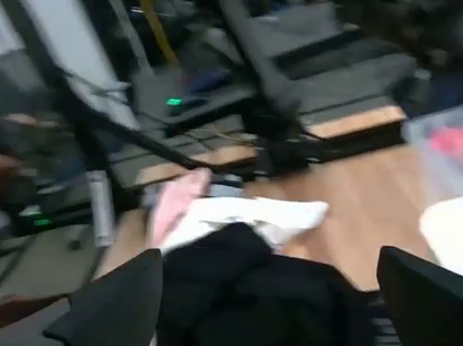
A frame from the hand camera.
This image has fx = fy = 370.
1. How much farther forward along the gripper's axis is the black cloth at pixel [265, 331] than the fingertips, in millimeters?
204 millimeters.
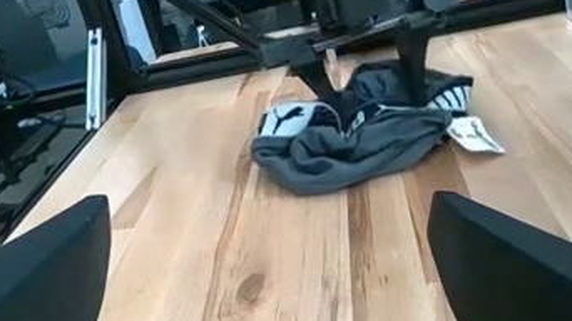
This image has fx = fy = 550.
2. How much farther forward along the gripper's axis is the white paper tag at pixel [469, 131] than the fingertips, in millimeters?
332 millimeters.
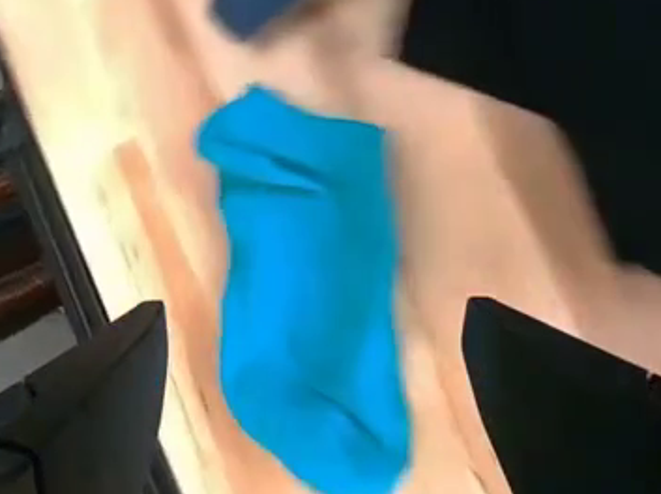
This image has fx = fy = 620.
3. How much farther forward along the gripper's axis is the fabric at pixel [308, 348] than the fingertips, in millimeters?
105 millimeters.
